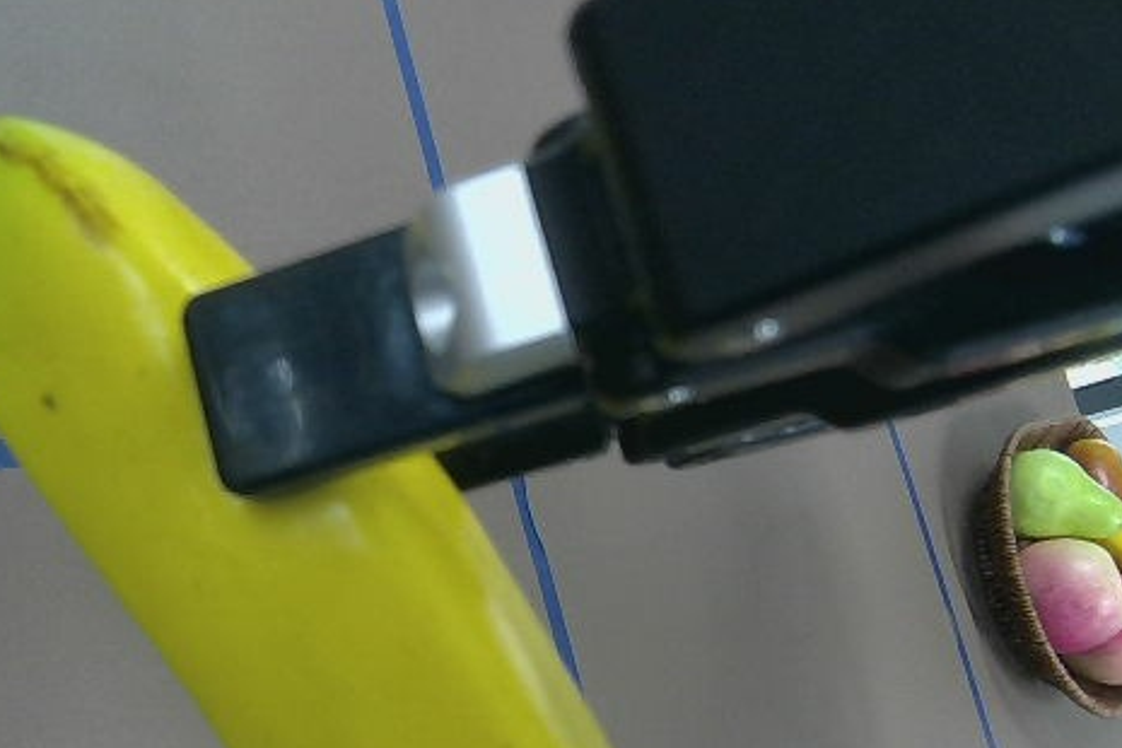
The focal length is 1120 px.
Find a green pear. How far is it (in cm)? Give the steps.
Location: (1055, 503)
Endpoints: (1070, 459), (1070, 536)
Size in pixels = 536 - 459 = 77 px
Real size ~ 6.2 cm
Depth = focal length * real size / size in pixels = 1120 * 6.2 / 77 = 90.2 cm
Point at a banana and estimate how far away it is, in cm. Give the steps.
Location: (348, 630)
Endpoints: (180, 677), (463, 501)
Size in pixels = sqrt((463 - 180)**2 + (677 - 501)**2) = 333 px
Real size ~ 3.8 cm
Depth = focal length * real size / size in pixels = 1120 * 3.8 / 333 = 12.8 cm
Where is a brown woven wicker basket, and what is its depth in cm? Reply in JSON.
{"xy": [1007, 599], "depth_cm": 84.3}
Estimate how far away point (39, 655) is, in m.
0.363
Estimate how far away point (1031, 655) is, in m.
0.849
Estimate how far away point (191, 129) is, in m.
0.460
